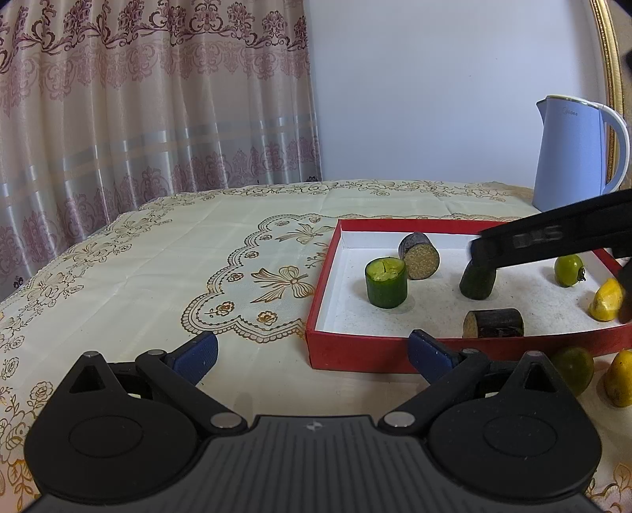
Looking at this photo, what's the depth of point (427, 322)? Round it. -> 0.21 m
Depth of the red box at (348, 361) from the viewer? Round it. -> 0.17 m
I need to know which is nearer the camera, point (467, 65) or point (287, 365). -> point (287, 365)
